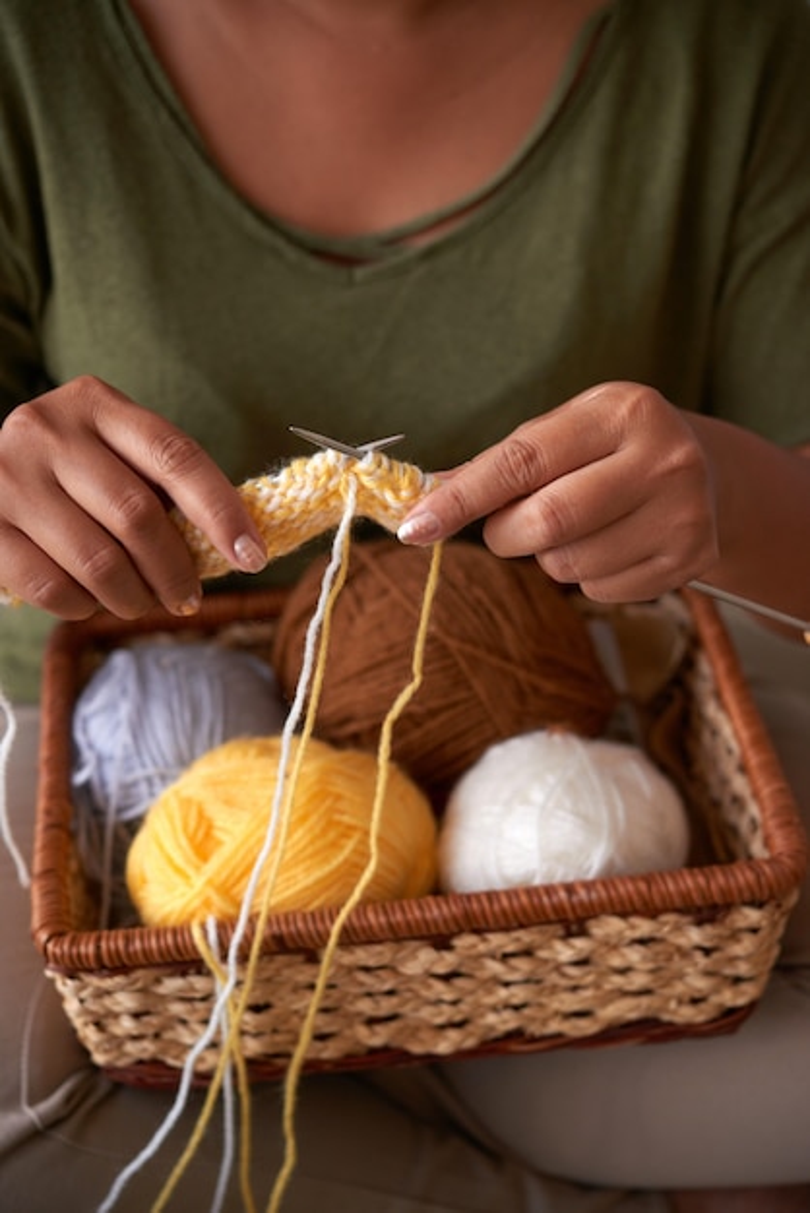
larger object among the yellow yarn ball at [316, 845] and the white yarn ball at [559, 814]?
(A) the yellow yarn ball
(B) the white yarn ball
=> A
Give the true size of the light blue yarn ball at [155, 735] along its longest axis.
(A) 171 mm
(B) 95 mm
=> B
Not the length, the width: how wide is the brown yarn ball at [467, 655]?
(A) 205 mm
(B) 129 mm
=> B
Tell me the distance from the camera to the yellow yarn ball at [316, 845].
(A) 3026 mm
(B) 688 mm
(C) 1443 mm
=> B
